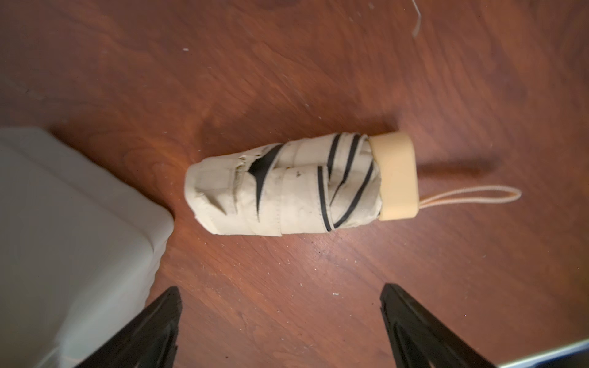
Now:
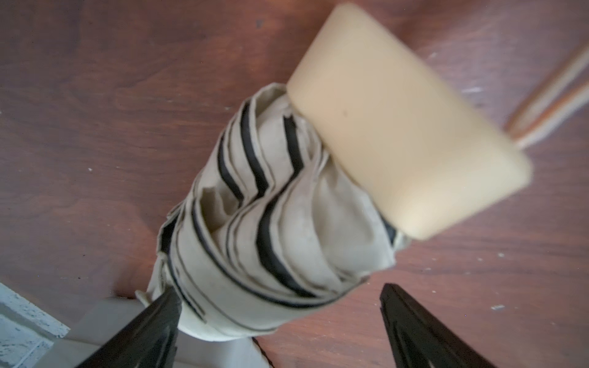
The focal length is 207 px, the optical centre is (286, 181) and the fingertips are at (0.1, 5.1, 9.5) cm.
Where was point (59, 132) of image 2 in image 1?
[195, 16]
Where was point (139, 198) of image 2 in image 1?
[199, 94]
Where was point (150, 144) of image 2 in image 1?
[248, 79]
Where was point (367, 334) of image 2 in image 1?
[255, 285]
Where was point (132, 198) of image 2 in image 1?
[193, 89]
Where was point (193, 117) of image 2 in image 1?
[287, 92]
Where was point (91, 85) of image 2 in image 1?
[251, 26]
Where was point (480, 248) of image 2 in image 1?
[350, 253]
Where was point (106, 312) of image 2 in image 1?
[44, 141]
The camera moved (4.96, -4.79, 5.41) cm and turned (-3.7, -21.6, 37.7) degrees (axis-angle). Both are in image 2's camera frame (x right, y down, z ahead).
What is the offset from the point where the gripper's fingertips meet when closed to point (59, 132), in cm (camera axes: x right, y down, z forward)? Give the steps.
Match in image 1: (195, 16)
Lens distortion: small
With the camera's turn undone = (195, 16) rotated by (3.7, 21.6, -37.7) degrees = (198, 81)
Parallax in x = 198 - 59 = 139 px
Pixels from centre = 198 - 286 = -88 px
Depth = (focal length * move right - pixels from centre * move ahead) / parallax = (207 * 4.96 - (-88) * 5.41) / 139 = (1026.72 - (-476.08)) / 139 = 1502.8 / 139 = 10.8 cm
Right of the camera: about -11.9 cm
Down from the camera: about -2.4 cm
From the fingertips = (right, down, depth) - fingertips = (-11.9, -2.4, 10.8) - (0.1, 5.1, 9.5) = (-12.0, -7.5, 1.3) cm
Would the fingertips close on that exact spot? no
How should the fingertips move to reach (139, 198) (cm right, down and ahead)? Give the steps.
Match in image 1: (199, 94)
Lens distortion: small
With the camera's turn undone = (199, 94) rotated by (3.7, 21.6, -37.7) degrees = (241, 132)
Parallax in x = 241 - 139 = 102 px
Pixels from centre = 241 - 286 = -45 px
Depth = (focal length * move right - pixels from centre * move ahead) / parallax = (207 * 4.96 - (-45) * 5.41) / 102 = (1026.72 - (-243.45)) / 102 = 1270.17 / 102 = 12.5 cm
Right of the camera = (x - centre x) * depth / focal length = (139 - 286) * 12.5 / 207 = -8.9 cm
Down from the camera = (y - centre y) * depth / focal length = (198 - 181) * 12.5 / 207 = 1.0 cm
From the fingertips = (right, down, depth) - fingertips = (-8.9, 1.0, 12.5) - (0.1, 5.1, 9.5) = (-9.0, -4.1, 3.0) cm
Would the fingertips close on that exact spot? no
